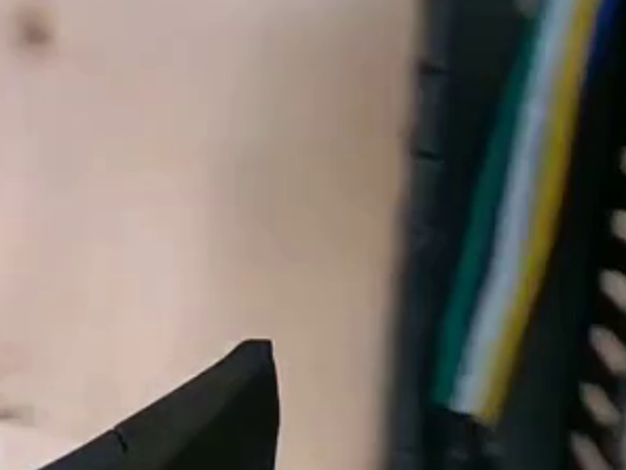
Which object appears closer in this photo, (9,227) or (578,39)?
(578,39)

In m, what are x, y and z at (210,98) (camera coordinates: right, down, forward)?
(-0.023, -0.032, 0.167)

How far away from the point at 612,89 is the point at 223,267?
4.09 inches

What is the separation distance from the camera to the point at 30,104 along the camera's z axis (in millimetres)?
170

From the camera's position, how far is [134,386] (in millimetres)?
184

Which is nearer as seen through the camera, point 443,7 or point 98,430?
point 443,7

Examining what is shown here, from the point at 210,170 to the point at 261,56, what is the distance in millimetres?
30

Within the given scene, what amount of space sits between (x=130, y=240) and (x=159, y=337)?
2.6 cm

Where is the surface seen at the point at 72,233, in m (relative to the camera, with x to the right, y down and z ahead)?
(-0.057, 0.000, 0.177)

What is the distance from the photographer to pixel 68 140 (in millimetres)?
172

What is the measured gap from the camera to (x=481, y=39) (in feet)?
0.509

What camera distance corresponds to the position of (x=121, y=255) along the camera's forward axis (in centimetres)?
17.7

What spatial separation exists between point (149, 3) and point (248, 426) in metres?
0.111

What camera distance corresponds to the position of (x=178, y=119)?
168 millimetres

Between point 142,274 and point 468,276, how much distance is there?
0.080 metres

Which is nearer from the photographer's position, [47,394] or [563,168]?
[563,168]

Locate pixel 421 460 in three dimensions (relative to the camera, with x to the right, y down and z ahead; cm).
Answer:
(3.0, 6.1, 18.1)

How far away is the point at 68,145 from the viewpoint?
17.2cm

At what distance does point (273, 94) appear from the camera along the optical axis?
16.5 cm

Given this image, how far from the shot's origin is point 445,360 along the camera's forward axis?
17.0cm

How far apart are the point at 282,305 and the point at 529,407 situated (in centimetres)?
7.0
